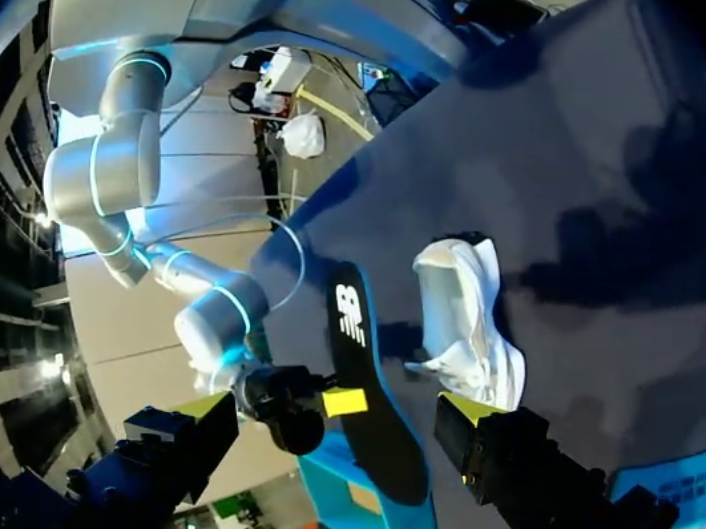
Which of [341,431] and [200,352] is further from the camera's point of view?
[341,431]

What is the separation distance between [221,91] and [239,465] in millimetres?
3611

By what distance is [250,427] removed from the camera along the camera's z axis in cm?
205.3

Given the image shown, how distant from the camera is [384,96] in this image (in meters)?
1.045

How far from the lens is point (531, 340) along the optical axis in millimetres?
323

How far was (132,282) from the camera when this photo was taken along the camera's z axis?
550 millimetres

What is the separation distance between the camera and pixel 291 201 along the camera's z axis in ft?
7.475

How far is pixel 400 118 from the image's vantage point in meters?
0.455

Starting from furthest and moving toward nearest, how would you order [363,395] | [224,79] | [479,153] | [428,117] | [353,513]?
[224,79] > [353,513] > [428,117] > [479,153] > [363,395]

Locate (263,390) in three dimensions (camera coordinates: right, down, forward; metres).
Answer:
(-0.101, 0.142, 0.285)

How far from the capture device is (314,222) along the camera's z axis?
69.4cm

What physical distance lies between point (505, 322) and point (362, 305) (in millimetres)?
242

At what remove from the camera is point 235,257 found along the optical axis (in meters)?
2.150

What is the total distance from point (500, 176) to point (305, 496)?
14.871ft

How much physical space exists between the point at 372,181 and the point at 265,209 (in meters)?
2.109

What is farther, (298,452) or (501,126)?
(501,126)

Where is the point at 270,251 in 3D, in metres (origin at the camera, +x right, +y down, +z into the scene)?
(-0.273, -0.045, 0.909)

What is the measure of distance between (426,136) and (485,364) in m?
0.355

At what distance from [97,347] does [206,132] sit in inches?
82.62

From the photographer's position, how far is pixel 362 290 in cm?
24.3

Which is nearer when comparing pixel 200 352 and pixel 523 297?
pixel 523 297

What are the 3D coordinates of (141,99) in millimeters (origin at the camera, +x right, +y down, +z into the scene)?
(-310, -264, 279)

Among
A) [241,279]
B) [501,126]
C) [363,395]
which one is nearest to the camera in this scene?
[363,395]
